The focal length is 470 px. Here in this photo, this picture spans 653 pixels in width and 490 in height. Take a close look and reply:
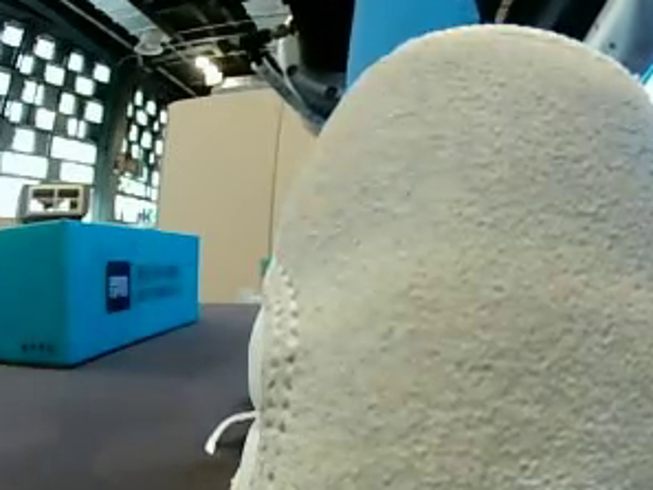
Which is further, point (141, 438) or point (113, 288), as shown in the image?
point (113, 288)

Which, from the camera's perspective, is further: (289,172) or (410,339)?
(289,172)

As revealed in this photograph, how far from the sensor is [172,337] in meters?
0.584

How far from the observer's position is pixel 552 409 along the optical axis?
43mm

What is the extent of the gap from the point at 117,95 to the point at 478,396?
748.0 centimetres

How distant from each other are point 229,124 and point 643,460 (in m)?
2.804

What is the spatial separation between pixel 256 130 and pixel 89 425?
8.230 ft

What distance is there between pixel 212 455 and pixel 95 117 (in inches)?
279.32

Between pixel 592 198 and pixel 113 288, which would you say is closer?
pixel 592 198

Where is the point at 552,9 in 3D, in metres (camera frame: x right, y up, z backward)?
(2.206, 2.712, -4.192)

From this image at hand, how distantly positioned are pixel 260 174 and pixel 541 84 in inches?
103.17

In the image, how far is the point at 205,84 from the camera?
6.787 metres

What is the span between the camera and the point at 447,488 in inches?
1.69

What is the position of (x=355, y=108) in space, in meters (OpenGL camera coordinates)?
(0.003, 0.020, -0.065)

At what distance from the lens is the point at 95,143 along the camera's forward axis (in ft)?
20.018

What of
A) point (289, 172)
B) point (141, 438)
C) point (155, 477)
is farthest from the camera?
point (289, 172)

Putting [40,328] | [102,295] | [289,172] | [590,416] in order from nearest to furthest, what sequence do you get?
[590,416] → [40,328] → [102,295] → [289,172]

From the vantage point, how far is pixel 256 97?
2637 mm

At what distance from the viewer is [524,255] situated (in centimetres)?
5.0

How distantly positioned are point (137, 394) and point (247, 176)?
7.813ft

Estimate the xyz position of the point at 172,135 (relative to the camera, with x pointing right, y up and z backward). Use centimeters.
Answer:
(-97.4, 70.8, -275.2)

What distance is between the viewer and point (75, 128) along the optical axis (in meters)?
5.834

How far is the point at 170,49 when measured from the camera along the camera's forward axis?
6.264 meters
